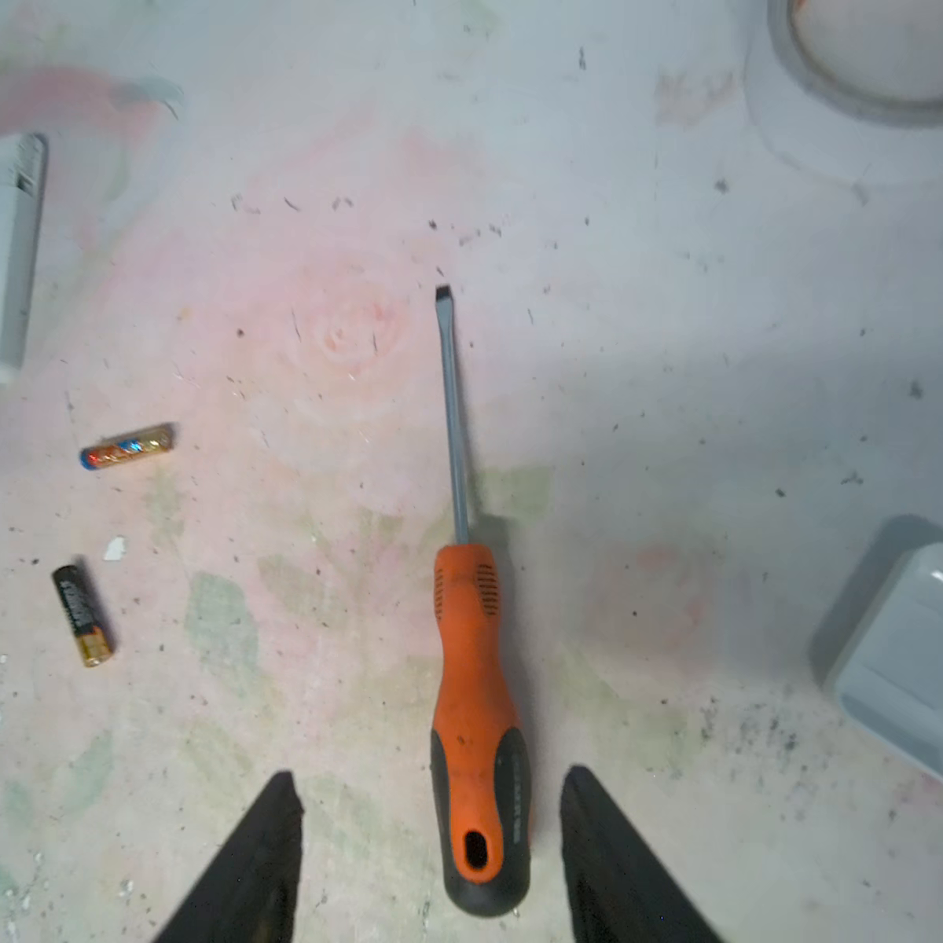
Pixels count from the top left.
Query: Work out how far the gripper fingertips are from the screwdriver near (475, 694). Roughly is fine.
Result: Around 72 millimetres
